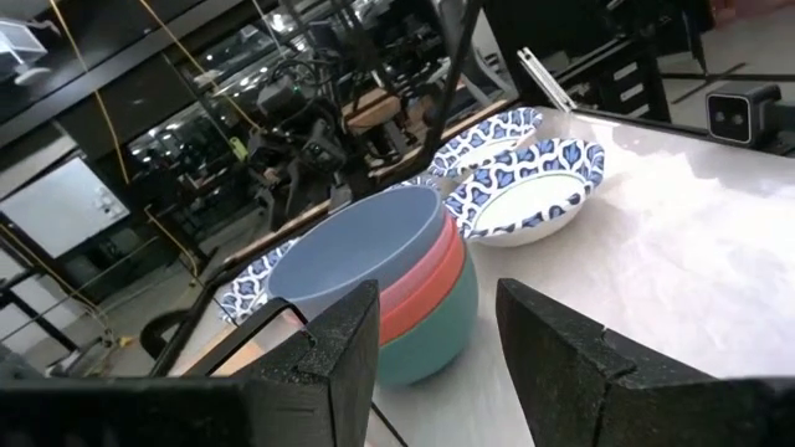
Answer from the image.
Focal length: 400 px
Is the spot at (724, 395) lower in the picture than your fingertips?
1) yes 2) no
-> 1
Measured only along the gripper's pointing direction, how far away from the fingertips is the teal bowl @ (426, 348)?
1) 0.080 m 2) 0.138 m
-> 2
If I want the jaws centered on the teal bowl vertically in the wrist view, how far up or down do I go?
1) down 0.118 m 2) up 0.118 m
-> 1
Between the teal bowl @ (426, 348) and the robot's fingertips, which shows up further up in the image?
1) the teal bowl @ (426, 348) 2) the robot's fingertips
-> 2
